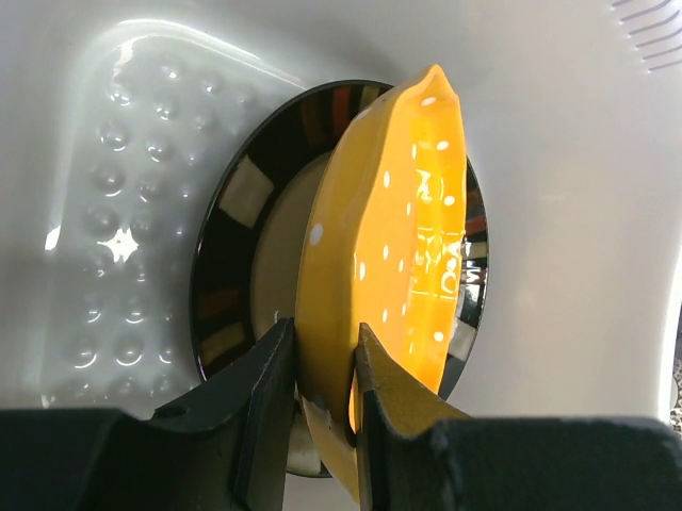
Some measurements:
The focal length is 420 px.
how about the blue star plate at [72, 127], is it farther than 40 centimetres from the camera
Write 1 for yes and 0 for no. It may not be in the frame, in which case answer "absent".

absent

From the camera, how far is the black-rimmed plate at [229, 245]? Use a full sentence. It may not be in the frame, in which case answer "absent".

The black-rimmed plate at [229, 245] is at a depth of 18.1 centimetres.

